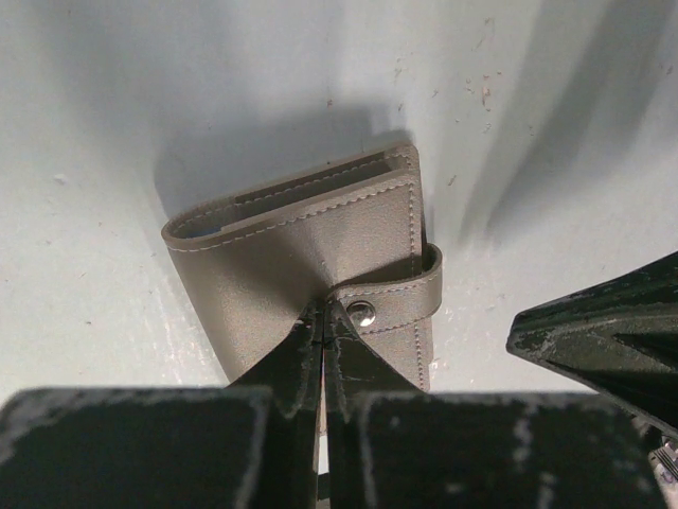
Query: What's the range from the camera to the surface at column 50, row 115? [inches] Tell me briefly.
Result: The range from the camera to the surface at column 50, row 115 is 4.2 in.
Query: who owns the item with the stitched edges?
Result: can't tell from the photo
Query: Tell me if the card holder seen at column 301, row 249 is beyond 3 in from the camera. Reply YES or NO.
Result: YES
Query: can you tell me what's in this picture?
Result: a brownish-grey wallet-like case with a snap strap lies on a pale, scuffed surface, with black gripper fingers in front of it.
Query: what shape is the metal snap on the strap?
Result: round
